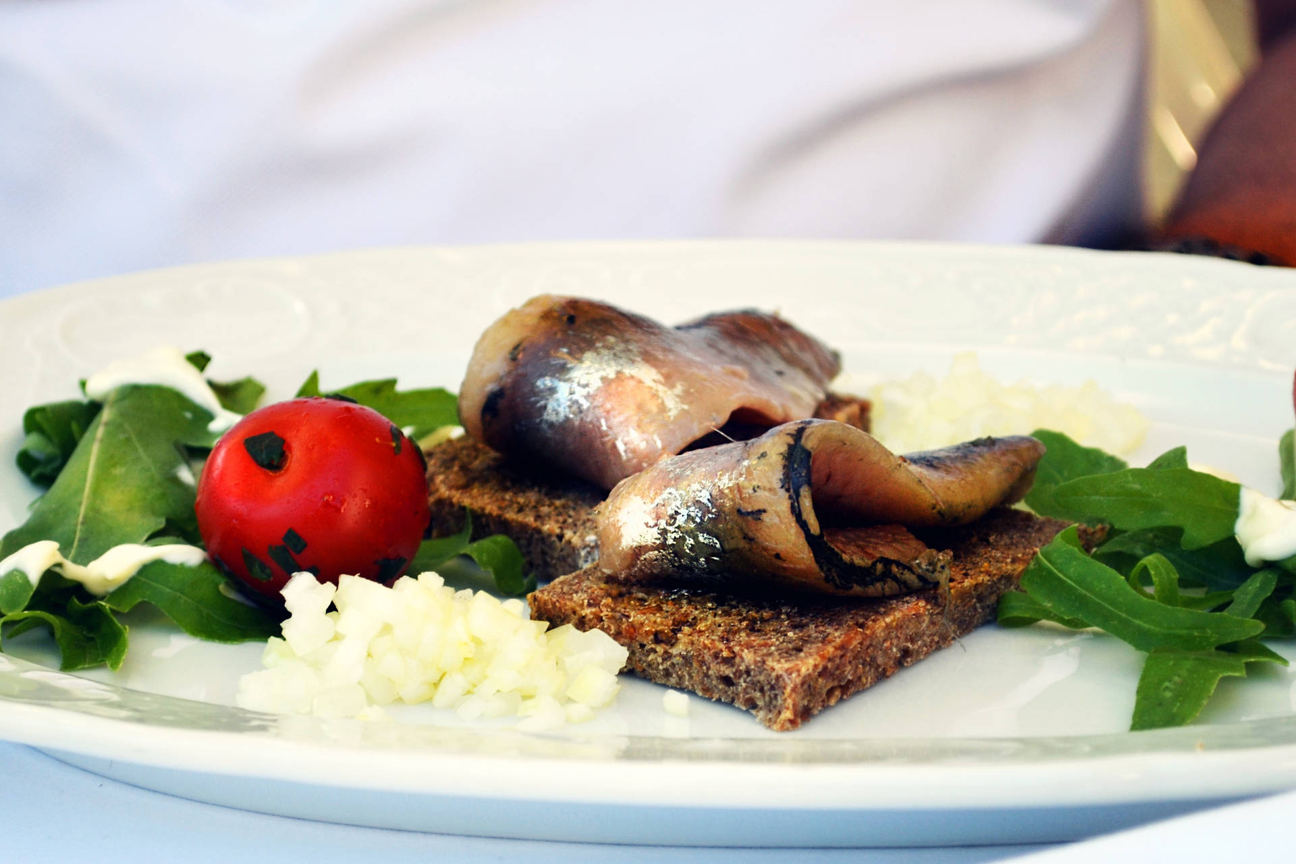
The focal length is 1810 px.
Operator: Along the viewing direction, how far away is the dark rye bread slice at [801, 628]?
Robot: 228 mm
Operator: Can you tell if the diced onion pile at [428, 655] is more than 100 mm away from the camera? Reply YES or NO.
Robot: YES
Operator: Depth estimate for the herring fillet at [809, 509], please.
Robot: 222 mm
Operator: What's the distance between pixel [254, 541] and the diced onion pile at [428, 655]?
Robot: 36 mm
